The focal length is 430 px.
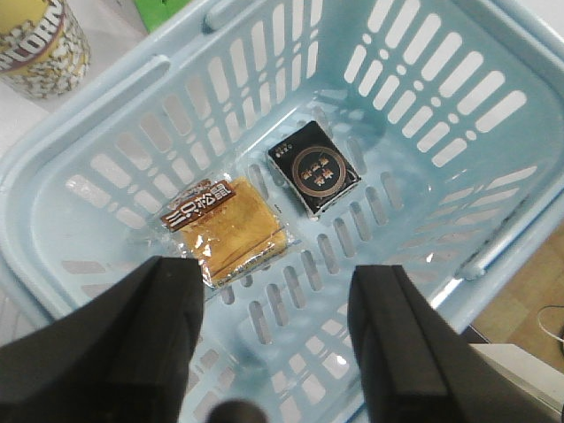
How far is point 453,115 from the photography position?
0.341 meters

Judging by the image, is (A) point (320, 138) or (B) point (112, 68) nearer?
(B) point (112, 68)

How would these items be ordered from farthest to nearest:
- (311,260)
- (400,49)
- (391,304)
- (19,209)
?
1. (311,260)
2. (400,49)
3. (19,209)
4. (391,304)

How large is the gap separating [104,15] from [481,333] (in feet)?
3.692

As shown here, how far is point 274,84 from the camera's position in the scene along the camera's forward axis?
370 millimetres

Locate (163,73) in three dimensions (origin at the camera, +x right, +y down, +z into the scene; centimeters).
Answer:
(-6.9, -8.1, 25.2)

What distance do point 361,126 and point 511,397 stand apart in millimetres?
380

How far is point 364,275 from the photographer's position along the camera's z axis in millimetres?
108

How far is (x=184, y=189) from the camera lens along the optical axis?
38.8 centimetres

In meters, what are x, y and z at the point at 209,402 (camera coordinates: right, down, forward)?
(-0.045, 0.118, 0.277)

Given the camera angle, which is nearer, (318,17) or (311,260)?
(318,17)

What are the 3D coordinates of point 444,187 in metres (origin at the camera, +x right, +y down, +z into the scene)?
(0.150, -0.023, 0.403)

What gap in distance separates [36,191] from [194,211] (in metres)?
0.129

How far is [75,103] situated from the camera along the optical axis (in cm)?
23.0

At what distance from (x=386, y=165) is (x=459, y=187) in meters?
0.075

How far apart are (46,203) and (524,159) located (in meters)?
0.299

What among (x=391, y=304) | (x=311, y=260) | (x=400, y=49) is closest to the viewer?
(x=391, y=304)

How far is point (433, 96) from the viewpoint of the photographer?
1.127 ft

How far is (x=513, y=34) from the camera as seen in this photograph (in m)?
0.257

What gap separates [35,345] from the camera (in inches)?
2.94

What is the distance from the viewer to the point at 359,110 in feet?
1.414

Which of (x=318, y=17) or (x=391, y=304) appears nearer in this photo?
(x=391, y=304)

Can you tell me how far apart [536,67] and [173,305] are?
0.865 ft
